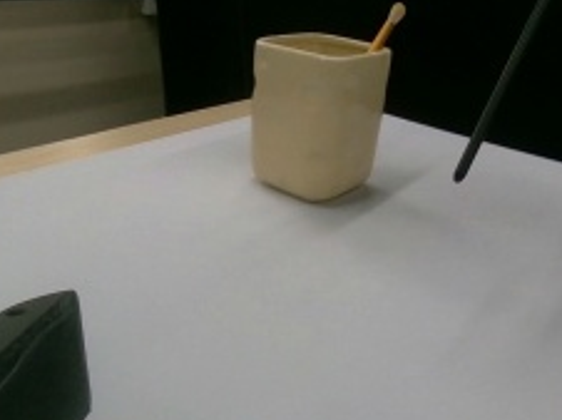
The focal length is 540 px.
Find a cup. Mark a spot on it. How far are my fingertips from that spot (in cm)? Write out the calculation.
Where the fingertips would meet: at (330, 307), depth ≈ 11.2 cm
Cup: at (319, 95), depth ≈ 37.1 cm
Ahead = object depth - fingertip depth = 37.1 - 11.2 = 25.9 cm
Right of the fingertips ≈ 1.7 cm
Down from the fingertips ≈ -13.1 cm
Distance = √(ahead² + right² + down²) = √(25.9² + 1.7² + (-13.1)²) = 29.1 cm
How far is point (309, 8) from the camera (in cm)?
109.2
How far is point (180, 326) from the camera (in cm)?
28.1
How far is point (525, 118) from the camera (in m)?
0.81
